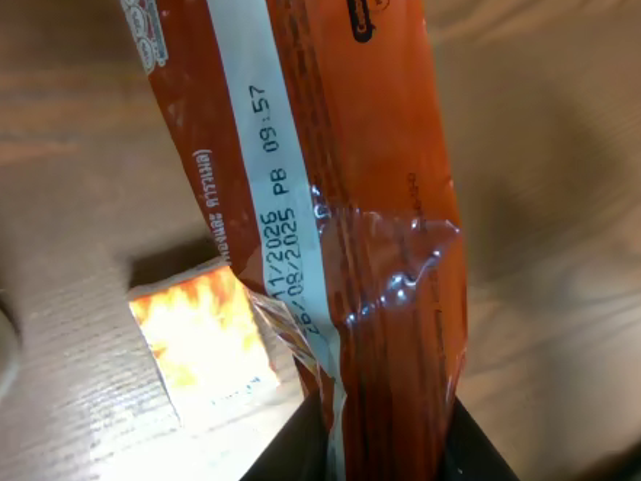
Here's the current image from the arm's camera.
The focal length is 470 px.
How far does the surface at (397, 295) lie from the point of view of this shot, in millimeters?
72 mm
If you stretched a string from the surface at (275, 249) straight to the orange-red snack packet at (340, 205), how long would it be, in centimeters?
1.2 cm
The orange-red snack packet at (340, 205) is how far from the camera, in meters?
0.072 m
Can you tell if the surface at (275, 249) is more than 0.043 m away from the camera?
Yes
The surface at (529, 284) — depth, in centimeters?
34.1 cm
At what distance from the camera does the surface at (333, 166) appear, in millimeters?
72 mm
